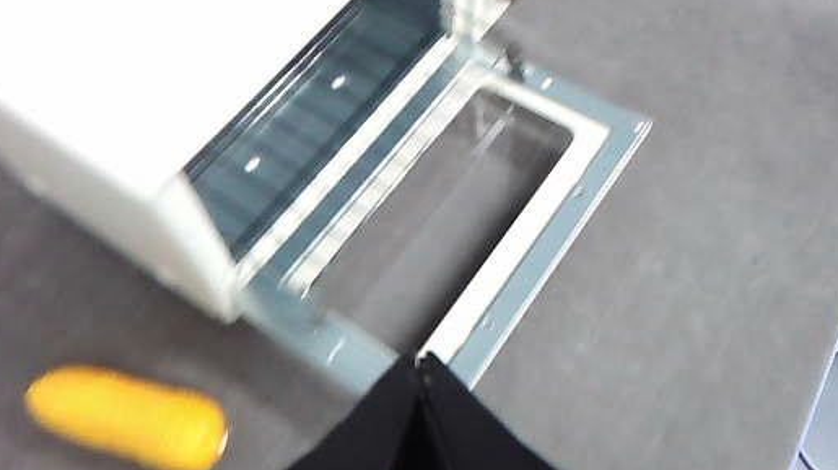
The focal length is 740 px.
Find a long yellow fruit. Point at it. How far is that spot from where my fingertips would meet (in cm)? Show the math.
Where the fingertips would meet: at (423, 404), depth ≈ 12.3 cm
Long yellow fruit: at (168, 428), depth ≈ 45.3 cm
Forward = object depth - fingertip depth = 45.3 - 12.3 = 33.0 cm
Right of the fingertips ≈ -15.3 cm
Down from the fingertips ≈ 9.4 cm
Distance = sqrt(forward^2 + right^2 + down^2) = sqrt(33.0^2 + (-15.3)^2 + 9.4^2) = 37.6 cm
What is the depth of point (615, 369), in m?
0.508
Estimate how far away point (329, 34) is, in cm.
63.0
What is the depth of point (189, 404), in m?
0.463
